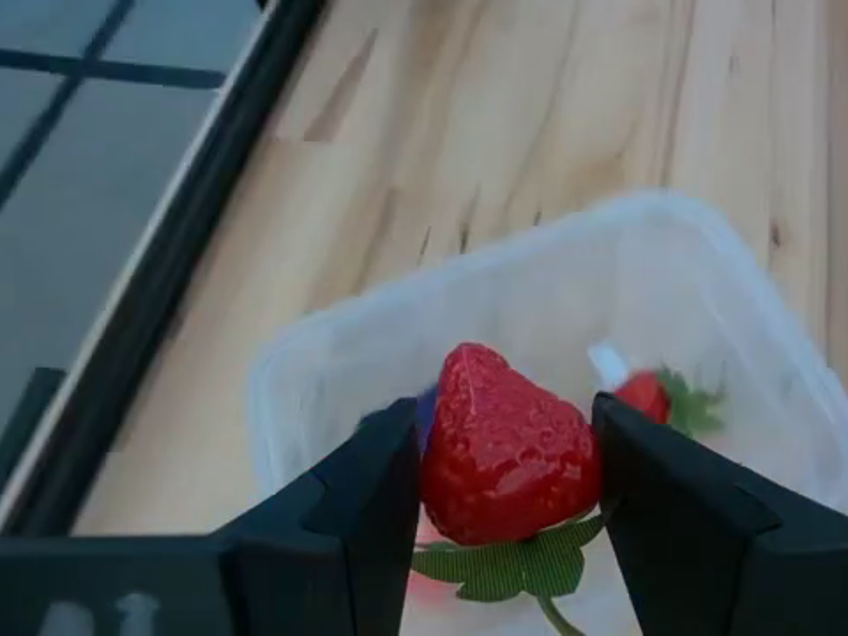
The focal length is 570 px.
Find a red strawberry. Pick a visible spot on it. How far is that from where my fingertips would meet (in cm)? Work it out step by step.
Where the fingertips would meet: at (504, 423), depth ~ 11.0 cm
Red strawberry: at (513, 458), depth ~ 9.3 cm
Ahead = object depth - fingertip depth = 9.3 - 11.0 = -1.7 cm
Right of the fingertips ~ 0.0 cm
Down from the fingertips ~ 0.3 cm
Straight-line distance = sqrt(ahead**2 + right**2 + down**2) = sqrt((-1.7)**2 + 0.0**2 + 0.3**2) = 1.7 cm
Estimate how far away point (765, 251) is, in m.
0.283
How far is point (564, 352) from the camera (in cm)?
27.4
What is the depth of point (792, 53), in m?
0.331
